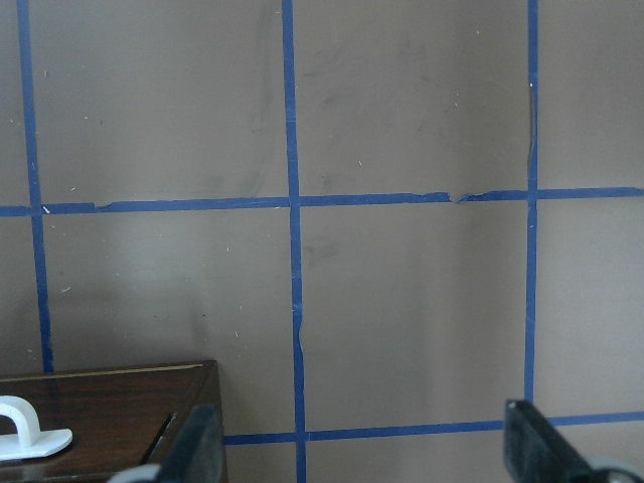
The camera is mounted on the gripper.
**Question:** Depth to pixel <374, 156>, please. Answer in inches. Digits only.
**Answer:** 18.0

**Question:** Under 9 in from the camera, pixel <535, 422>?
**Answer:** yes

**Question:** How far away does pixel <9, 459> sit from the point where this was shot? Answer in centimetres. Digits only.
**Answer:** 32.8

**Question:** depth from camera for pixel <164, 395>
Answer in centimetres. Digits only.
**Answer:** 39.7

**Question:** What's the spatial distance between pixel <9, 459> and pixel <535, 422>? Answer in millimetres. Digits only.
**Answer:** 361

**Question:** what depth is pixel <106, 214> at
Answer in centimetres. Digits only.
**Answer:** 44.7

